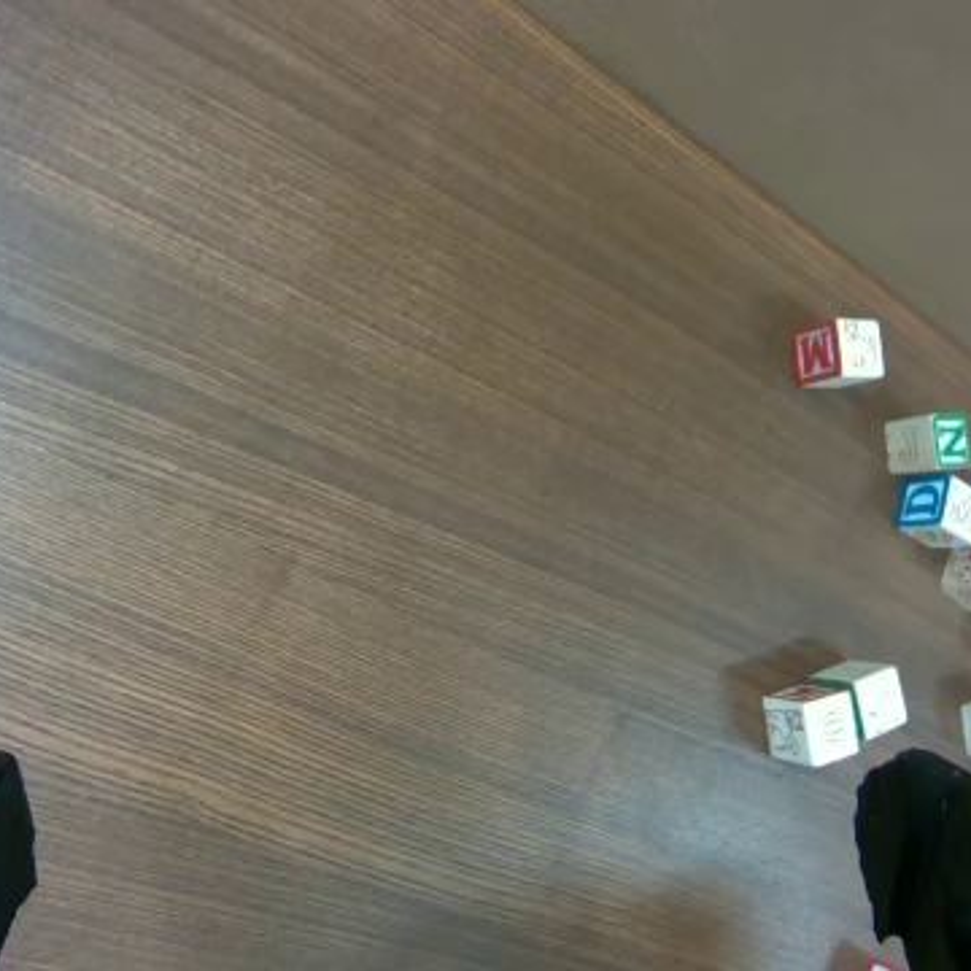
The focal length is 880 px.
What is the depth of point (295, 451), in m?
0.347
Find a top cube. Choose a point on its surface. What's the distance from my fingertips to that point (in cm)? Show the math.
Where the fingertips would meet: at (450, 797), depth ≈ 9.5 cm
Top cube: at (840, 349), depth ≈ 43.9 cm
Ahead = object depth - fingertip depth = 43.9 - 9.5 = 34.4 cm
Right of the fingertips ≈ 19.2 cm
Down from the fingertips ≈ -10.3 cm
Straight-line distance = sqrt(ahead^2 + right^2 + down^2) = sqrt(34.4^2 + 19.2^2 + (-10.3)^2) = 40.7 cm
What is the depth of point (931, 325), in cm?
51.5
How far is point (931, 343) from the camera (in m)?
0.514
